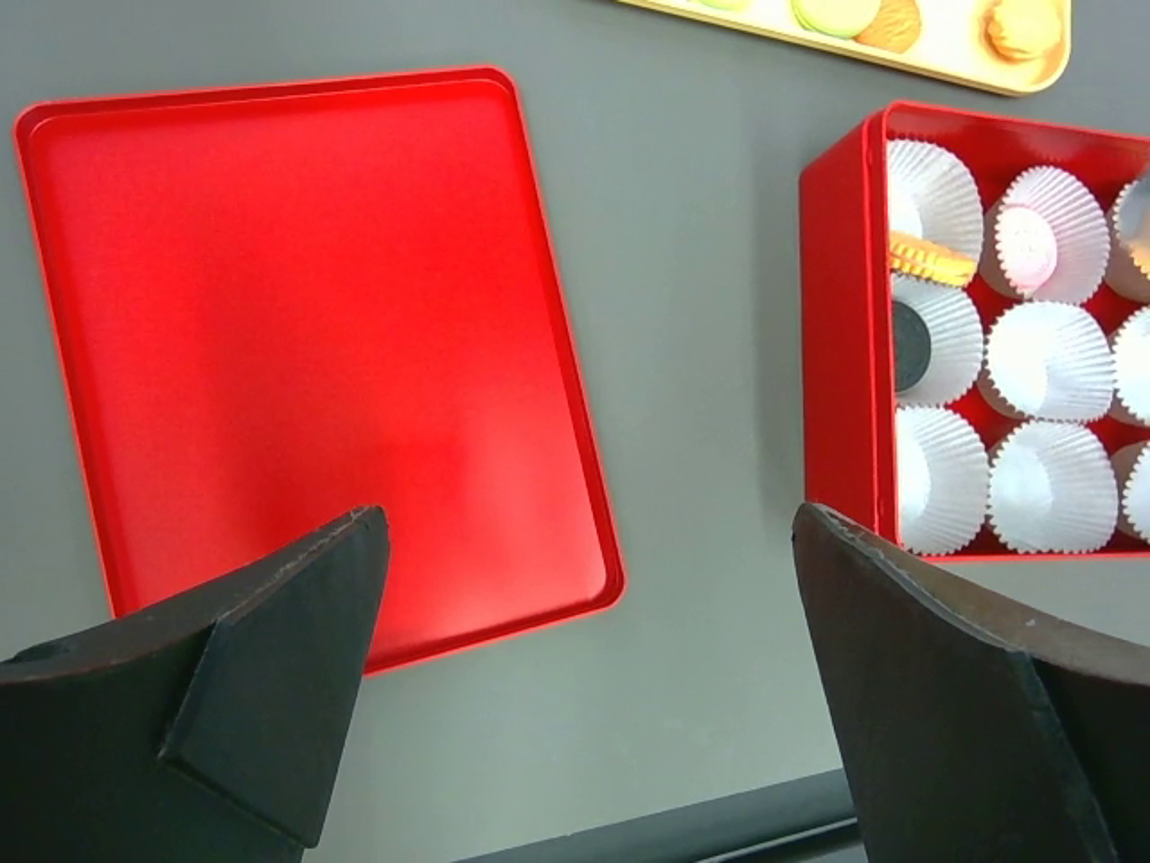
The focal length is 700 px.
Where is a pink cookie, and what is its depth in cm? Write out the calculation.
Location: (1025, 234)
Edge pixels: (1019, 205), (1036, 289)
Size in pixels = sqrt((1036 - 1019)^2 + (289 - 205)^2) = 86 px
Real size: about 4.5 cm
Depth = focal length * real size / size in pixels = 700 * 4.5 / 86 = 36.6 cm
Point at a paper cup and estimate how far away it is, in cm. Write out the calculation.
Location: (1052, 475)
Edge pixels: (1053, 423), (1053, 551)
Size in pixels = 551 - 423 = 128 px
Real size: about 6.3 cm
Depth = focal length * real size / size in pixels = 700 * 6.3 / 128 = 34.5 cm
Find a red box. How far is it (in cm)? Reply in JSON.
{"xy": [849, 355], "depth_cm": 31.4}
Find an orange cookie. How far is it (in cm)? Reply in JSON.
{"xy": [895, 27], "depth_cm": 36.7}
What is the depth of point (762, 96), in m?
0.356
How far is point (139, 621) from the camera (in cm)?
8.6
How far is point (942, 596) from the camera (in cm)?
9.3
